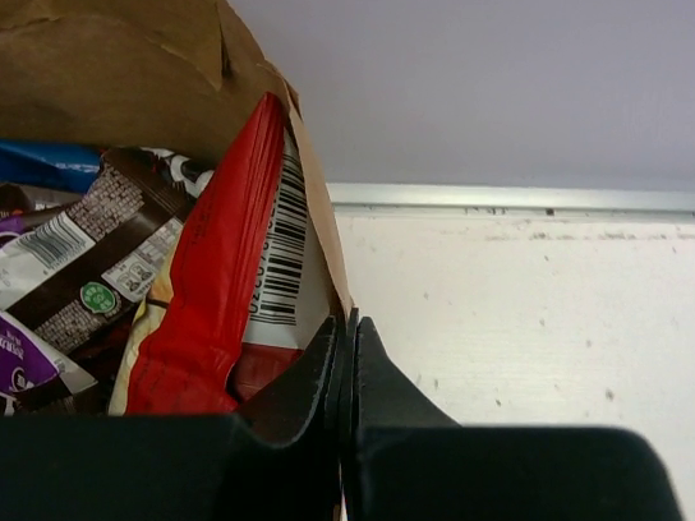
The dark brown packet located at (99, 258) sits 0.215 meters from the camera.
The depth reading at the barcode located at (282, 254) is 0.166 meters.
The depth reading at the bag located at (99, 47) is 0.211 meters.
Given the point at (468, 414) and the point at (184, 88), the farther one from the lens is the point at (468, 414).
